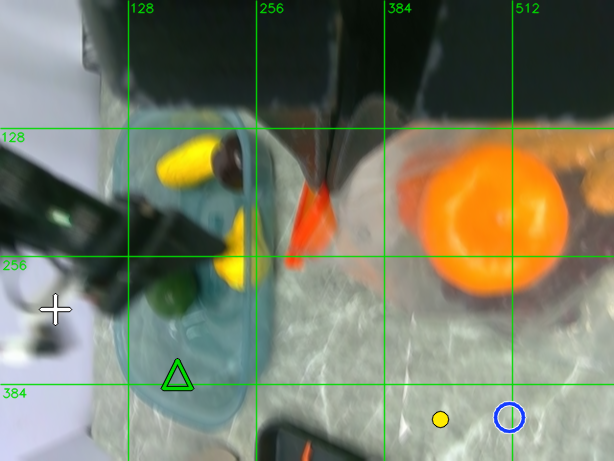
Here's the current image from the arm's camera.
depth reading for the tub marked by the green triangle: 22 inches
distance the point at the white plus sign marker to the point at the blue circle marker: 15 inches
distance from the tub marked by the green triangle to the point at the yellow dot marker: 15 inches
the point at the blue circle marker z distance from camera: 12 inches
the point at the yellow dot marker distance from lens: 13 inches
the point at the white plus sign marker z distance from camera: 12 inches
